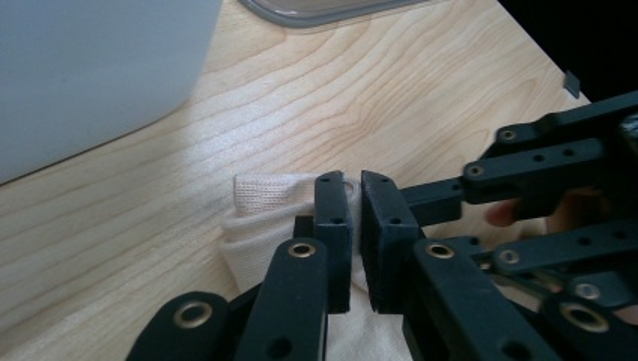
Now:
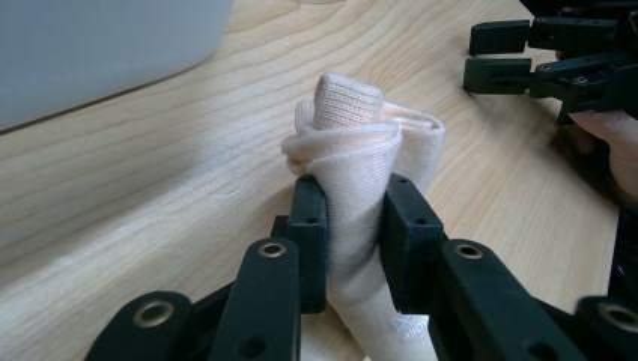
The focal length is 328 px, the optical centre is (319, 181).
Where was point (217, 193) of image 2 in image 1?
[187, 262]
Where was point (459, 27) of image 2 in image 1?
[454, 53]
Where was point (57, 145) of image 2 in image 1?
[2, 219]
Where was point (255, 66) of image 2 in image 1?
[235, 110]
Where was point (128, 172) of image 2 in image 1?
[86, 245]
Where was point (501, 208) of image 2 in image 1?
hidden
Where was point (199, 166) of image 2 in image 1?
[168, 231]
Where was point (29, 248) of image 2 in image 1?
out of view
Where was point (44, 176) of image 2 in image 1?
out of view
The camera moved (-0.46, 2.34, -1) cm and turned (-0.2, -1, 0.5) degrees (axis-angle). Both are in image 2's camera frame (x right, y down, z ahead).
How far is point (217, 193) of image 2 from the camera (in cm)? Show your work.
Match in image 1: (187, 262)
Lens distortion: small
With the camera's turn undone = (187, 262) rotated by (0.2, 1, -0.5) degrees = (194, 261)
Shift in y = 261 - 193 = 68 px
Pixels from centre = 261 - 181 = 80 px
Depth = (focal length * move down - pixels from centre * move ahead) / shift = (328 * 2.34 - 80 * (-1)) / 68 = (767.52 - (-80)) / 68 = 847.52 / 68 = 12.5 cm
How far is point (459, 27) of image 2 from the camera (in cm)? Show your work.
Match in image 1: (454, 53)
Lens distortion: small
With the camera's turn undone = (454, 53) rotated by (0.2, 1, -0.5) degrees = (460, 50)
Shift in y = 50 - 27 = 23 px
Pixels from centre = 50 - 181 = -131 px
Depth = (focal length * move down - pixels from centre * move ahead) / shift = (328 * 2.34 - (-131) * (-1)) / 23 = (767.52 - 131) / 23 = 636.52 / 23 = 27.7 cm
